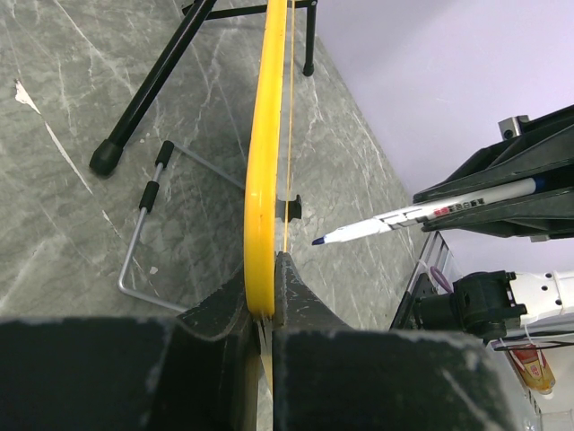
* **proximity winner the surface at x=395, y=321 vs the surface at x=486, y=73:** the surface at x=395, y=321
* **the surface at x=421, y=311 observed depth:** 0.555 m
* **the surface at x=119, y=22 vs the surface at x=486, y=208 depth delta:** 0.176 m
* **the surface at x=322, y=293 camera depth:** 0.428 m
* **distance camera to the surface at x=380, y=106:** 0.749 m
